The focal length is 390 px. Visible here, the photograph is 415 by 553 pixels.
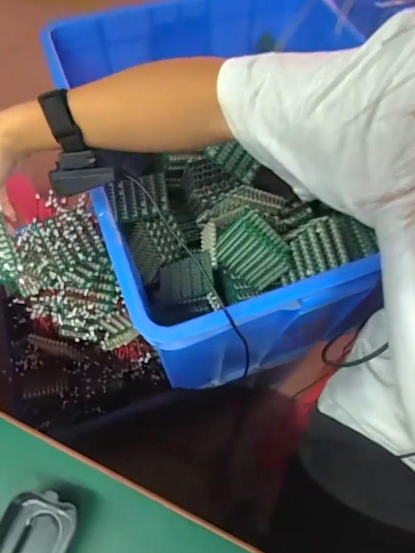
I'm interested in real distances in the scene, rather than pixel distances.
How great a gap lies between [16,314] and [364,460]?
65.8 cm

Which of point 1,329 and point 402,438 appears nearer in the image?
point 402,438

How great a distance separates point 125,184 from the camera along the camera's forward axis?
0.70 metres

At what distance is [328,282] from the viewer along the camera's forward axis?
43.2cm

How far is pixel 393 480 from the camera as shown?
0.45 m

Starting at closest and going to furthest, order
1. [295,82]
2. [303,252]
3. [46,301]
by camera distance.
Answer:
1. [295,82]
2. [303,252]
3. [46,301]

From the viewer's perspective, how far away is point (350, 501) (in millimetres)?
457

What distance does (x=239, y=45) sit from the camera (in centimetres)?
82.0

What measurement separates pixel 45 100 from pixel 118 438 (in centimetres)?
73.6

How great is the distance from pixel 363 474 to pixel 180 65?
490 millimetres

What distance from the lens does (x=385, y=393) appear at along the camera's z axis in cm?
46.4

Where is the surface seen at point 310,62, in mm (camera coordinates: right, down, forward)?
(81, -168, 318)

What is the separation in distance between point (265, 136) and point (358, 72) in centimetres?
8.6

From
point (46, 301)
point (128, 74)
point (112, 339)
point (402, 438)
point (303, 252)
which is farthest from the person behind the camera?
point (112, 339)

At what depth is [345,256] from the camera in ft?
1.63

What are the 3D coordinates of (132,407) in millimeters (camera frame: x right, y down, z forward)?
(-136, 238, 699)

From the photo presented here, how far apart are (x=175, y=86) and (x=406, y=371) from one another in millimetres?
345

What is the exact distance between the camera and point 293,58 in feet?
1.09

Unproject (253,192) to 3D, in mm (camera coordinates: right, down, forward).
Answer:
(63, -114, 548)

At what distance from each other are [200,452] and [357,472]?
0.51m

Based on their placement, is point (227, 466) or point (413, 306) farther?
point (227, 466)

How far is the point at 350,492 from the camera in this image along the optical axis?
0.46 m

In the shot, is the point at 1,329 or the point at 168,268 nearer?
the point at 168,268
